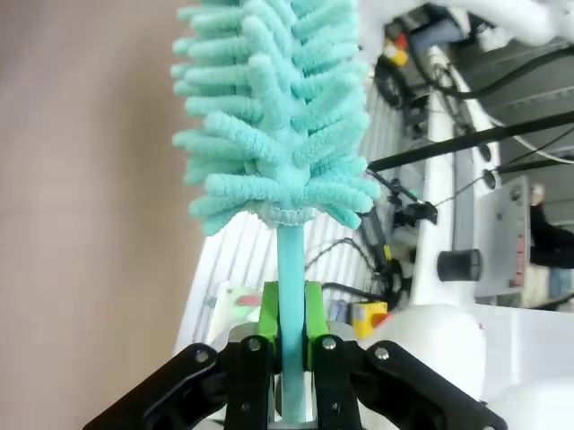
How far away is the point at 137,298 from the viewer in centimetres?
31.7

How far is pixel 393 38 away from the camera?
82.7cm

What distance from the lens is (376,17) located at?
0.653 m

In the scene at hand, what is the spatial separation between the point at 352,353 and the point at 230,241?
45.8 centimetres

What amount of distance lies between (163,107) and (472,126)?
1.006m

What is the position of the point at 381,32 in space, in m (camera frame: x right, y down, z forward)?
(0.238, -0.477, 0.711)

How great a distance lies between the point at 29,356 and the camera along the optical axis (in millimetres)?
233

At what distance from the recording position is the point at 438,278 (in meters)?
0.753

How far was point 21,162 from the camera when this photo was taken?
248 mm

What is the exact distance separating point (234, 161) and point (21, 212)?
0.283 m

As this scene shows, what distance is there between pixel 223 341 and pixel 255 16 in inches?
19.60

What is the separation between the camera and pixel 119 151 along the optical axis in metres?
0.318

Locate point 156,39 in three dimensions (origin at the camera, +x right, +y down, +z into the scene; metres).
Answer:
(-0.168, -0.230, 0.348)

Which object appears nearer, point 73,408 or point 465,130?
point 73,408

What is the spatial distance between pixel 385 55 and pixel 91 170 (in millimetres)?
847

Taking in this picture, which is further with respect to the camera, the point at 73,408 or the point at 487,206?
the point at 487,206

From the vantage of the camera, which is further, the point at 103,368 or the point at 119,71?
the point at 119,71

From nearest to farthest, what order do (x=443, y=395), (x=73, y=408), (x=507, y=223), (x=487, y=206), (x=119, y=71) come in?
1. (x=443, y=395)
2. (x=73, y=408)
3. (x=119, y=71)
4. (x=507, y=223)
5. (x=487, y=206)

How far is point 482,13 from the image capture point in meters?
0.541

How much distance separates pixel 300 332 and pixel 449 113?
3.325 ft

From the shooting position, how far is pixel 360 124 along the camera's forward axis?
0.342 feet

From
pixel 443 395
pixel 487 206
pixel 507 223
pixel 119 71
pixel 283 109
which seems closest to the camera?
pixel 443 395

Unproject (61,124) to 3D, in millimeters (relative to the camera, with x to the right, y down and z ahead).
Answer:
(-241, -102, 277)
